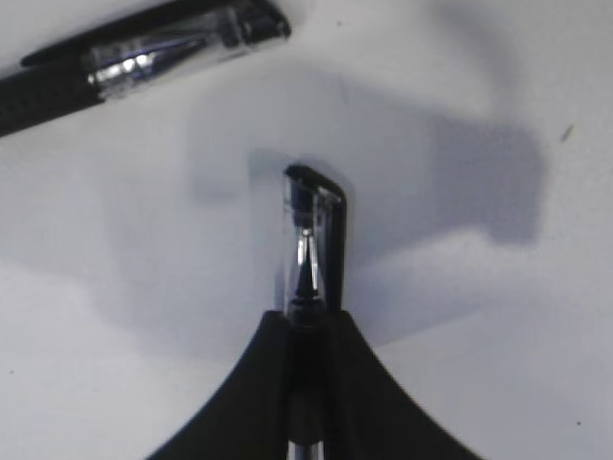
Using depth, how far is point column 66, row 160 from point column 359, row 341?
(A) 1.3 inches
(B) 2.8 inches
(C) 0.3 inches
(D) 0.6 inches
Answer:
B
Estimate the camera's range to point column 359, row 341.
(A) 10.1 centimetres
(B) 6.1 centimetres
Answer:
A
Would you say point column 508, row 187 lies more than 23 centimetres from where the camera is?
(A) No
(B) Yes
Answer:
A
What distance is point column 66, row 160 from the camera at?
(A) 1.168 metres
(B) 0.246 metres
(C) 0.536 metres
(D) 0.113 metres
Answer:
D
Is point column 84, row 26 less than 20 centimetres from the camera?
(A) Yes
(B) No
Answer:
A
